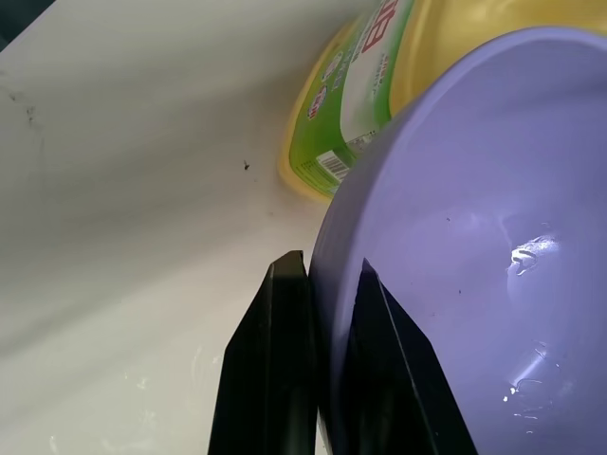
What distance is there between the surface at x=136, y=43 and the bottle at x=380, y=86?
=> 7.0 in
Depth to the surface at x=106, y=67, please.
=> 9.4 in
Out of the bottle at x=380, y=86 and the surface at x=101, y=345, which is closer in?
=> The bottle at x=380, y=86
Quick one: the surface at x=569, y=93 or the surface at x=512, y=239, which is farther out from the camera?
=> The surface at x=512, y=239
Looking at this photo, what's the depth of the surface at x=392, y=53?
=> 6.4 in
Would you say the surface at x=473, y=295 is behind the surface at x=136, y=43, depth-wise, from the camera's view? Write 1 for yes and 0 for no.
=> 0
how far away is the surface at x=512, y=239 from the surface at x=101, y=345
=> 9.0 in
